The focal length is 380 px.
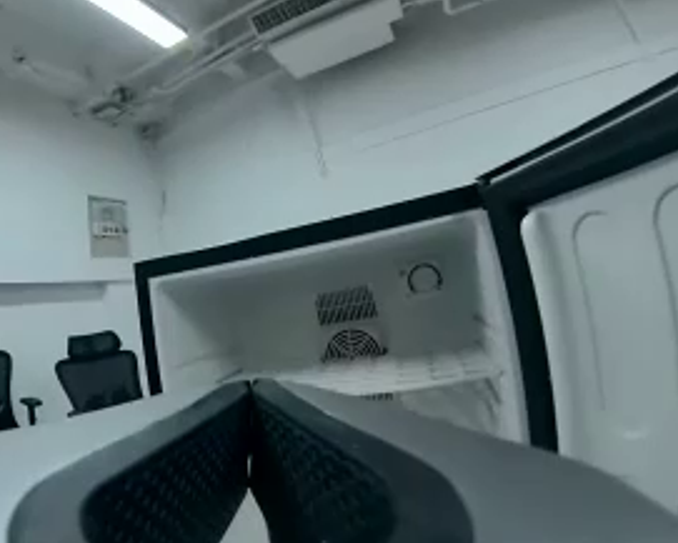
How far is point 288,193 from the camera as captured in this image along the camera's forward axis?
121.04 inches

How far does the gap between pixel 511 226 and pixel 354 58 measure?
304.9 centimetres

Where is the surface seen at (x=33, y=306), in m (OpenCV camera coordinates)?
(-2.209, 0.347, 2.250)

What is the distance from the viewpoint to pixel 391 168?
2.810m

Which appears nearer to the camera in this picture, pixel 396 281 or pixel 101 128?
pixel 396 281

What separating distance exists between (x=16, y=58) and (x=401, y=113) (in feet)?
9.751

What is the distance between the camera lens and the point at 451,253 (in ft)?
1.789

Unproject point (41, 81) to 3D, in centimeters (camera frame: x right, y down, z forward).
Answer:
(-234.9, -147.0, 216.8)

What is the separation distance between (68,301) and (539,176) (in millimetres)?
3218

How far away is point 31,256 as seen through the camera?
2.232 meters

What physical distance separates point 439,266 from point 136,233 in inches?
133.28

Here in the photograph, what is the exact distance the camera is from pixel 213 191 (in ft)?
10.853

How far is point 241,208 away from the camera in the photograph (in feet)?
10.583

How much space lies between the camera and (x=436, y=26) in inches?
102.46

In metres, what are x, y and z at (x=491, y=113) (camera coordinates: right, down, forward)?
(1.138, -1.091, 2.559)

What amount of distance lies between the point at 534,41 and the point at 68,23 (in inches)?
139.16

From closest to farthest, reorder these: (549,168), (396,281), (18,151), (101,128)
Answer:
(549,168) < (396,281) < (18,151) < (101,128)

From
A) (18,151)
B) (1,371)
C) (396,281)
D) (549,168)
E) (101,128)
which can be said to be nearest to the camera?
(549,168)

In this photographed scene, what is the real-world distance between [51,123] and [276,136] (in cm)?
198.5

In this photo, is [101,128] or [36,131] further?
[101,128]

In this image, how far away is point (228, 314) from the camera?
579 mm

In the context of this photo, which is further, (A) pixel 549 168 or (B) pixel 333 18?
(B) pixel 333 18

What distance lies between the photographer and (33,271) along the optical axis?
7.378 feet
